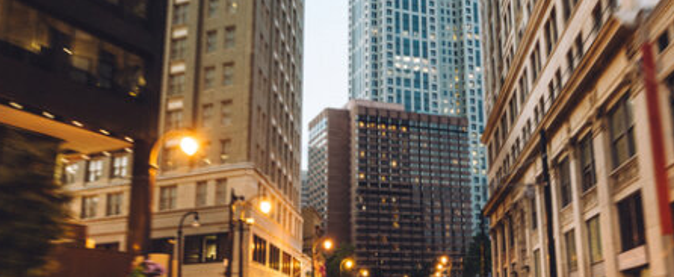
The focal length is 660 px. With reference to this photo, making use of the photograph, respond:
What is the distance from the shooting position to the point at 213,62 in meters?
55.3

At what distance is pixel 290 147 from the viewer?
71.5 meters

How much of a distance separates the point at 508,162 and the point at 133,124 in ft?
115

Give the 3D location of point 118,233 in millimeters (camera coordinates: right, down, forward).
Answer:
(-16627, 7287, 54214)

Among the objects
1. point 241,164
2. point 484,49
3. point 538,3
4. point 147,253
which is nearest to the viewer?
point 147,253

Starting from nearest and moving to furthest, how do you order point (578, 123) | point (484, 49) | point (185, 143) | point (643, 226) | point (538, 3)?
point (185, 143) → point (643, 226) → point (578, 123) → point (538, 3) → point (484, 49)

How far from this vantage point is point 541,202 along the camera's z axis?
41091 mm

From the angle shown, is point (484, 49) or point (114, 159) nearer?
point (114, 159)

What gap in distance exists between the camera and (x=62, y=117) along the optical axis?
2643 centimetres

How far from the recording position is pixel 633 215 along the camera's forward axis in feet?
84.6

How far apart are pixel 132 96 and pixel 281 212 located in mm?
36035

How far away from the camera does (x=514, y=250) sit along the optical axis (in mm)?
53088

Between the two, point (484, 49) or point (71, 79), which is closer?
point (71, 79)

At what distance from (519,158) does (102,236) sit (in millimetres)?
32854

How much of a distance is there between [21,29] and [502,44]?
1743 inches

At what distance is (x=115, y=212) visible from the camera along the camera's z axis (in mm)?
55004

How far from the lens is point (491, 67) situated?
70188 millimetres

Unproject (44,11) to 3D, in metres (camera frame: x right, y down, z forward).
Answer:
(-10.84, -4.79, 26.32)

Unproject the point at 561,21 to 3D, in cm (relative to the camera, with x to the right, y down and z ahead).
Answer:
(1230, -638, 3508)

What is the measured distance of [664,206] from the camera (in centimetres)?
1182

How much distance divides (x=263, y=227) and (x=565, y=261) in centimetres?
2678

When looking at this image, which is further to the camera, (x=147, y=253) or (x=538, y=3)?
(x=538, y=3)

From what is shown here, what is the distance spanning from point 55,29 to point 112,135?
477cm
